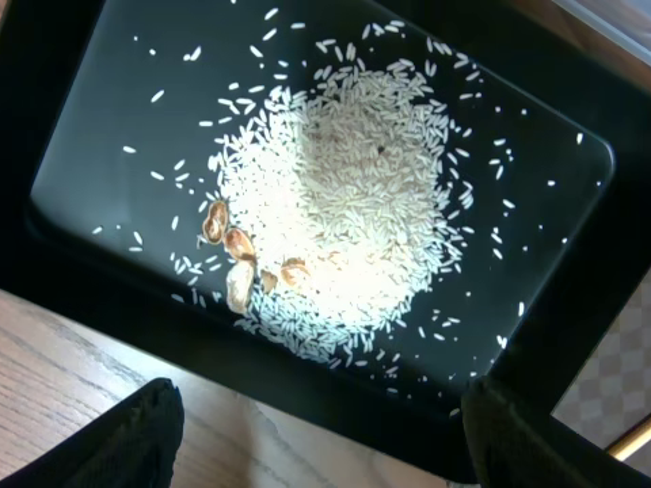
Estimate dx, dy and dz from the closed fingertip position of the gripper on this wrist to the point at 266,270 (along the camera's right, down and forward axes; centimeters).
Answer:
(-2.7, -2.1, 12.0)

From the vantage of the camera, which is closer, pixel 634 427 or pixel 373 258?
pixel 373 258

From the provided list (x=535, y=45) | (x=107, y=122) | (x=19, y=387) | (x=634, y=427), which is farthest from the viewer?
(x=634, y=427)

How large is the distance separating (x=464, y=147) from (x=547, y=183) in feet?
0.154

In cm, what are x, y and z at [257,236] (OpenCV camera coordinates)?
(-3.3, -0.4, 21.2)

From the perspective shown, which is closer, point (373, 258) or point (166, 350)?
point (166, 350)

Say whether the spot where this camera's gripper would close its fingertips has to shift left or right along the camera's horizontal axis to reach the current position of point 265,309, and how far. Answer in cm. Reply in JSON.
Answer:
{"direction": "left", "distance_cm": 2.8}

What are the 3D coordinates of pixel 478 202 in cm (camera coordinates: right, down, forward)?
(7.5, -2.0, 21.7)

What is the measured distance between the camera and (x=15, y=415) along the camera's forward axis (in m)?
0.229

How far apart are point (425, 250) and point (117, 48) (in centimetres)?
16.9

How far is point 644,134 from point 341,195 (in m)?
0.138

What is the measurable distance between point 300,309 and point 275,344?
2.3 centimetres

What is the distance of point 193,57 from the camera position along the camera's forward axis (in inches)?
7.66

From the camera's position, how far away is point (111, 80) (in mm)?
194

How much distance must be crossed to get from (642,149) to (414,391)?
0.528ft

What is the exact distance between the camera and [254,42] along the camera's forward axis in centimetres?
19.5

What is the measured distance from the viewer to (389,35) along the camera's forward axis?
198mm

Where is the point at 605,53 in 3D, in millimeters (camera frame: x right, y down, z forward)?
(132, -90, 208)

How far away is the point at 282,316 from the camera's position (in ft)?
0.730

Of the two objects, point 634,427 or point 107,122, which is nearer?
point 107,122

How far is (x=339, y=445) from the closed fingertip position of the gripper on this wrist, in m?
0.170

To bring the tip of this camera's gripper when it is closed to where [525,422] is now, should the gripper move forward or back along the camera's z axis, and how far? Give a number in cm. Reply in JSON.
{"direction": "back", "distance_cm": 2.7}

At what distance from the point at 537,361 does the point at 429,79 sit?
14.9 cm

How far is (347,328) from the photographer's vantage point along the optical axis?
0.226 m

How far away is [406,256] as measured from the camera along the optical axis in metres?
0.219

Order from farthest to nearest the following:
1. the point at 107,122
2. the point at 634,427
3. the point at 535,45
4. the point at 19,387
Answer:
the point at 634,427 > the point at 19,387 > the point at 107,122 > the point at 535,45

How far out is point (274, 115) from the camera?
20.1 centimetres
